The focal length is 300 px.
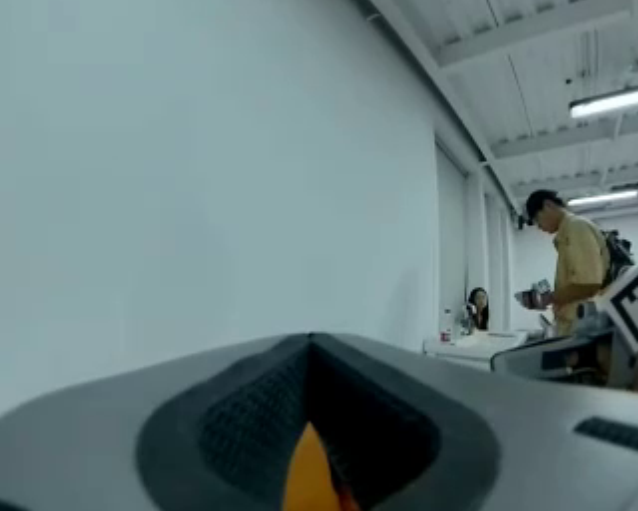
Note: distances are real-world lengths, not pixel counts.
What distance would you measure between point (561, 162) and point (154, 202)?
448.5 cm

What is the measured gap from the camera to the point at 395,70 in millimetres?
1615

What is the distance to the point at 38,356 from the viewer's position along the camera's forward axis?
0.45 m

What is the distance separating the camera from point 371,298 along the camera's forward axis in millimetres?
1309

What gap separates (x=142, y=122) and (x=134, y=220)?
0.762 feet

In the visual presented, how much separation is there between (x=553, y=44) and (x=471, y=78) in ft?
2.22

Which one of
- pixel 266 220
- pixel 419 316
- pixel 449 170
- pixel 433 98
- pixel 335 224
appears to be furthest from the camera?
pixel 449 170

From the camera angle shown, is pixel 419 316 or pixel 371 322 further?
pixel 419 316

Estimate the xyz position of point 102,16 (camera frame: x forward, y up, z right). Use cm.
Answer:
(46.1, 54.2, -51.7)

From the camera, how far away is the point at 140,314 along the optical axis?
60.8 centimetres

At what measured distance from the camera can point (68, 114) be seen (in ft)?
1.50

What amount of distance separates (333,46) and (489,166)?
3.06 metres

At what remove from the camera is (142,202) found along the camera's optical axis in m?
0.60

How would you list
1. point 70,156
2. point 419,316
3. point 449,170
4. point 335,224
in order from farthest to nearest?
point 449,170, point 419,316, point 335,224, point 70,156

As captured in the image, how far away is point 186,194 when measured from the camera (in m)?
0.68

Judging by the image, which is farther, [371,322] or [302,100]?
[371,322]

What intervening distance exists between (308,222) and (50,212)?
73.8 centimetres

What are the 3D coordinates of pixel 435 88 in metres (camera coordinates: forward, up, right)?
(2.140, 1.324, 0.989)

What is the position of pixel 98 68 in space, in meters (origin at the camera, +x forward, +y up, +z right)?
(0.484, 0.396, -0.496)

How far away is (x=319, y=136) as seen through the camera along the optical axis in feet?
3.49

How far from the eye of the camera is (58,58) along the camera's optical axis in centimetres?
41.3

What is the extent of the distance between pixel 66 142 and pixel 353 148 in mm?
1047

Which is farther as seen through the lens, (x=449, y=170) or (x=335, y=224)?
(x=449, y=170)
